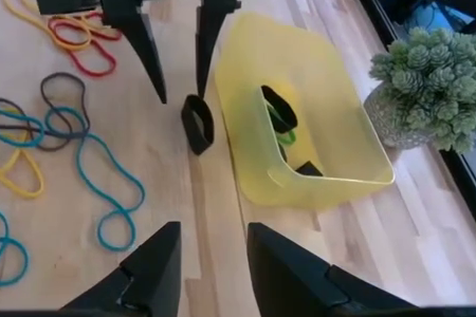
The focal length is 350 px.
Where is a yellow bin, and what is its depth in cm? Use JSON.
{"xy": [277, 56], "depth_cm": 38.0}
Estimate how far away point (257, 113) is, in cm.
28.3
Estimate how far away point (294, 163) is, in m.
0.356
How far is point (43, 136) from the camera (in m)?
0.258
